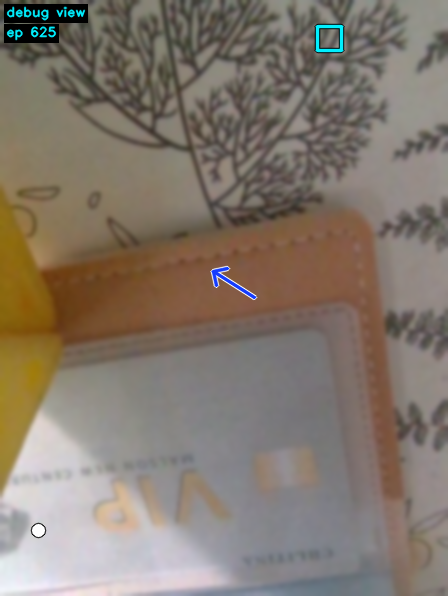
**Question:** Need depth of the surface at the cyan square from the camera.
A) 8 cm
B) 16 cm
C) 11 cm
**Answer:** A

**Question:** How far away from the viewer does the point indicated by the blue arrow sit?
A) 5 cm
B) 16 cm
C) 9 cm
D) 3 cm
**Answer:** C

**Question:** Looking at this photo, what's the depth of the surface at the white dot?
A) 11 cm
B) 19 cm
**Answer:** A

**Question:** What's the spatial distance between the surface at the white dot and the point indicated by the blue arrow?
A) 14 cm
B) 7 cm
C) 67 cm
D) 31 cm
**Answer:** B

